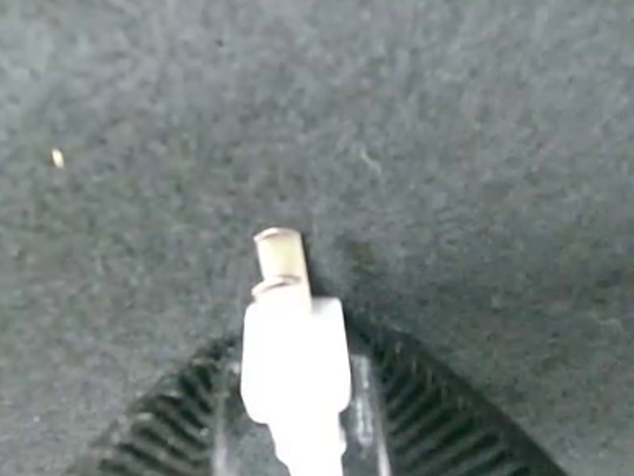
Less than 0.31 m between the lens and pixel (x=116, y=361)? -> Yes
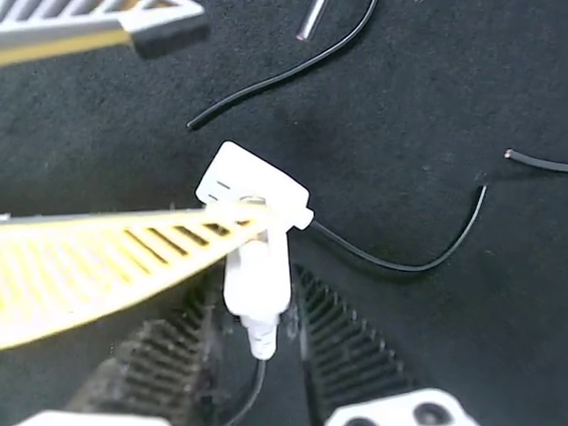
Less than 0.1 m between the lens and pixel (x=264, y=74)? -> No
